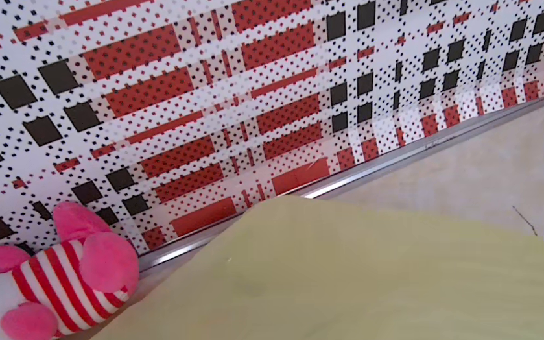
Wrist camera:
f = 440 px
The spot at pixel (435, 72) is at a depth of 49cm.
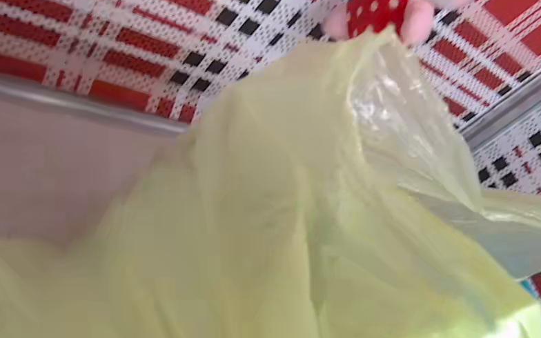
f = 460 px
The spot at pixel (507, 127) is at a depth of 77cm.
